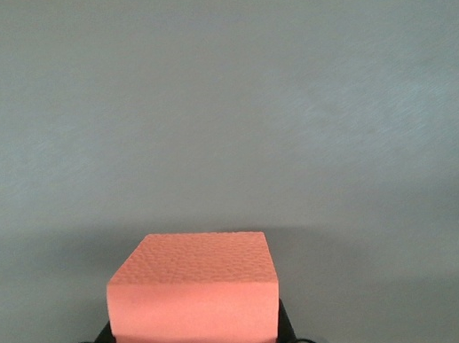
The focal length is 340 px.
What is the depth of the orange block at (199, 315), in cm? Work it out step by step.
Real size ~ 5.6 cm
Edge pixels: (109, 315), (277, 315)
Size in pixels = 277 - 109 = 168 px
Depth = focal length * real size / size in pixels = 340 * 5.6 / 168 = 11.3 cm
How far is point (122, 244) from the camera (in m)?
0.23
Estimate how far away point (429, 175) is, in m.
0.21
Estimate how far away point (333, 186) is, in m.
0.22
